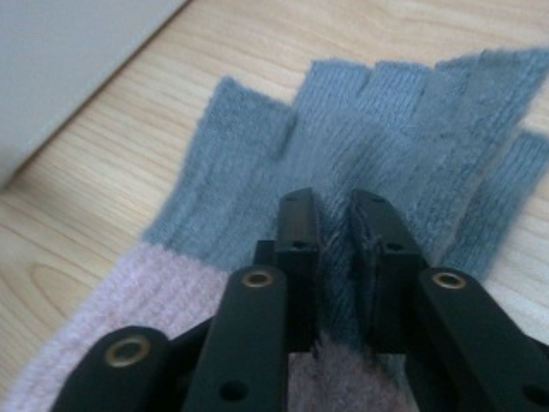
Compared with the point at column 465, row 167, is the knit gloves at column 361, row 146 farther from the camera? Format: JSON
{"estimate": true}
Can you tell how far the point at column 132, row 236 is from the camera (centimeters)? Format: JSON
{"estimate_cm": 14.4}
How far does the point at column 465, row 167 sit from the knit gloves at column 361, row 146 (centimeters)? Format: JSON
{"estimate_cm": 3.2}
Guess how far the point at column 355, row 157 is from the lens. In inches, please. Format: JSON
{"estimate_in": 4.5}
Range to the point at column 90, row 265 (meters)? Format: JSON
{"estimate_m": 0.141}
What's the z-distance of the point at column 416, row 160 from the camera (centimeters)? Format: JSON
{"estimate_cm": 10.9}
